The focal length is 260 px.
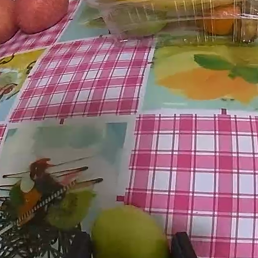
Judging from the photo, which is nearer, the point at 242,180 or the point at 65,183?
the point at 242,180

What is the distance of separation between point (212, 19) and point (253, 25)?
39 mm

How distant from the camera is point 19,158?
0.198 metres

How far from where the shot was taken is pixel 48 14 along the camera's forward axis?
0.309 metres

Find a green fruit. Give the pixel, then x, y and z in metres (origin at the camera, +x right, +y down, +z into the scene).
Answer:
(131,256), at (0.001, 0.057, 0.105)

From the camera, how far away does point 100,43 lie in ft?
0.882

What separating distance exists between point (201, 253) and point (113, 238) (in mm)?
55

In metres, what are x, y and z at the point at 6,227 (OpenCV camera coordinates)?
(-0.093, 0.071, 0.167)

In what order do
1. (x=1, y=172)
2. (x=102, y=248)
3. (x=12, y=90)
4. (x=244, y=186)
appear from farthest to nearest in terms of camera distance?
1. (x=12, y=90)
2. (x=1, y=172)
3. (x=244, y=186)
4. (x=102, y=248)

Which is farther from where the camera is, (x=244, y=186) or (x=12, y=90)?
(x=12, y=90)

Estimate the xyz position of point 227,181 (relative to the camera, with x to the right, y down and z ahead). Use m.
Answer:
(0.060, 0.030, 0.145)

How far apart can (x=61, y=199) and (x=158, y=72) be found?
12.7 centimetres

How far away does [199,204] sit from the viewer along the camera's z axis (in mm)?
142

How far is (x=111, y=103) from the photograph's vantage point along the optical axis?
202mm

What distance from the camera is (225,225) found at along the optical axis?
0.132 m

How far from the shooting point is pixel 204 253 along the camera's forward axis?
12.7 centimetres

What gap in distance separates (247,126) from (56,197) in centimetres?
14.1

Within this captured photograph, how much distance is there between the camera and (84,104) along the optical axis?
0.209 metres
